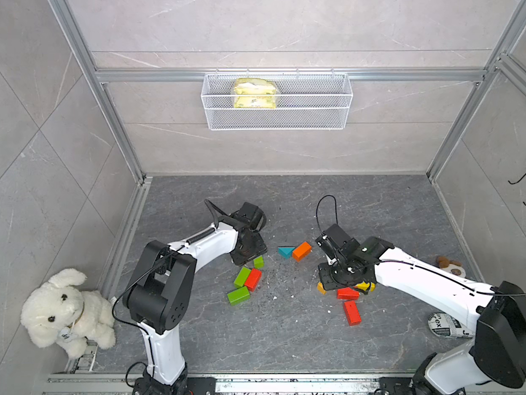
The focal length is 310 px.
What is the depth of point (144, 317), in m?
0.51
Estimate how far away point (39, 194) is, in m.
0.74
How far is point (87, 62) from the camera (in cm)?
88.8
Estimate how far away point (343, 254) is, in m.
0.65
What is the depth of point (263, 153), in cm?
119.6
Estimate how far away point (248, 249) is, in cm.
82.4
